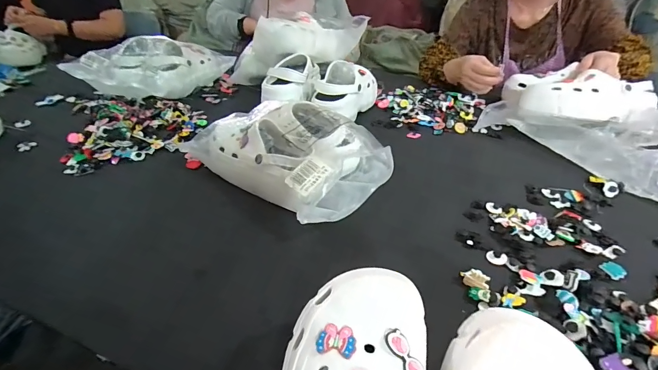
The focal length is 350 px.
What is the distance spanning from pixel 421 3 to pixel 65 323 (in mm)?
2759

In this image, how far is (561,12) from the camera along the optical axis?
959 millimetres

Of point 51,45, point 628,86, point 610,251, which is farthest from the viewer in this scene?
point 51,45

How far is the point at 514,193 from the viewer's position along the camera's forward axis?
0.601 metres

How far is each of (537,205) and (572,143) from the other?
19.8 cm

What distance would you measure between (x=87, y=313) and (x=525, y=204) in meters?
0.937

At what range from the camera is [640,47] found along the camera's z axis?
2.867ft

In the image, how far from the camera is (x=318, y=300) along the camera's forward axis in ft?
1.001

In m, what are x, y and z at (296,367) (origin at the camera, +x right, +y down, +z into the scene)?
(-0.025, 0.142, 0.271)

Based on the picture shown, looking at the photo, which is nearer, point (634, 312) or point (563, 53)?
point (634, 312)

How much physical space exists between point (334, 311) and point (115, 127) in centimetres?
64.5

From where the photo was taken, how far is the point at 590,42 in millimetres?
935

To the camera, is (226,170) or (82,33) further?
(82,33)

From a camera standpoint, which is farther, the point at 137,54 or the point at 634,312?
the point at 137,54

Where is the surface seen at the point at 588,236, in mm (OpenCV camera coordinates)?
(368, 73, 503)

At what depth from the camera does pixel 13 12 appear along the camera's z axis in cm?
125.9

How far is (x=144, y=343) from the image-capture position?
3.206 feet

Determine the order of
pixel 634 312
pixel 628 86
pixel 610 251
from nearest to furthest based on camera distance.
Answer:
pixel 634 312 < pixel 610 251 < pixel 628 86

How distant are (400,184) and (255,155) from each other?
283 mm

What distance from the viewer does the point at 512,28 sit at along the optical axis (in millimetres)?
998

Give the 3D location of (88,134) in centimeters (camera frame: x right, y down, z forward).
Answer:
(-48.3, -10.2, 67.8)

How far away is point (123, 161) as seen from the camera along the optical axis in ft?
2.110

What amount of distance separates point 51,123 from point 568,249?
1102 millimetres
